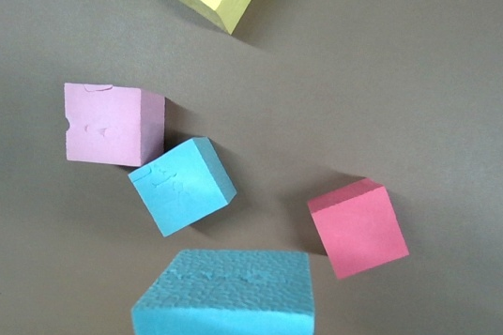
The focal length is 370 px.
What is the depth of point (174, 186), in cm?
28.9
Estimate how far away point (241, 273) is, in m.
0.141
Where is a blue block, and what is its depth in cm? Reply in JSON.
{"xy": [184, 184], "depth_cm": 28.8}
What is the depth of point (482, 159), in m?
0.319
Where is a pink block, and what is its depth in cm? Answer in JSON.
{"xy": [115, 121], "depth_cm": 28.1}
